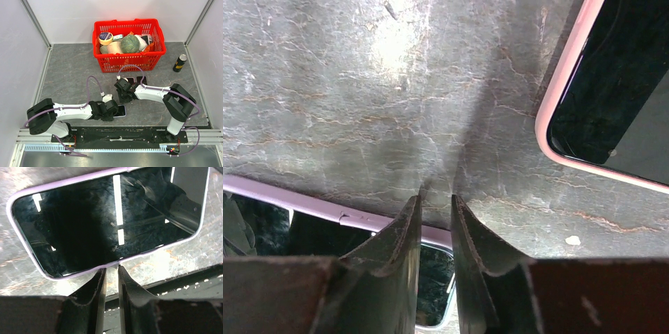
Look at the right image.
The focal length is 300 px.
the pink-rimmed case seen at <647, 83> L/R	right
